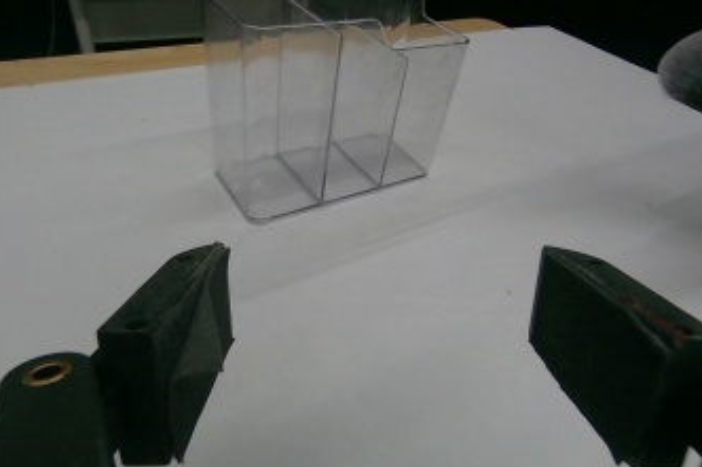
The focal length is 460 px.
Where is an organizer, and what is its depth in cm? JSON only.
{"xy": [335, 70], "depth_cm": 20.6}
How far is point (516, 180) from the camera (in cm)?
31.4
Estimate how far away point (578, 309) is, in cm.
8.4
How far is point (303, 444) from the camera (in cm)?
16.4
